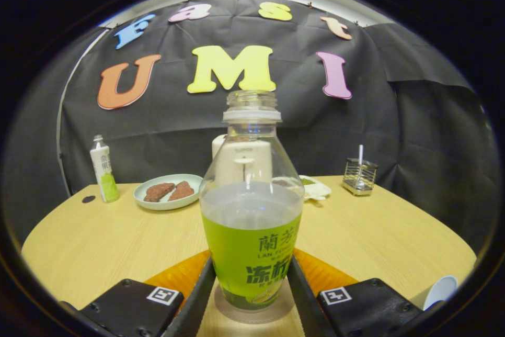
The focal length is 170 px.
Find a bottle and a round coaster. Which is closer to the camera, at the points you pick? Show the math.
Bottle: at (252, 189), depth: about 7.8 cm
Round coaster: at (277, 307), depth: about 12.6 cm
Compare the depths: 7.8 < 12.6
Closer: bottle
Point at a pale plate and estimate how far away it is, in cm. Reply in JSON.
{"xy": [175, 179], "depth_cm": 46.8}
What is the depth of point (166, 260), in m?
0.184
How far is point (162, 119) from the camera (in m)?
0.480
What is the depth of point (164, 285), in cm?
7.6
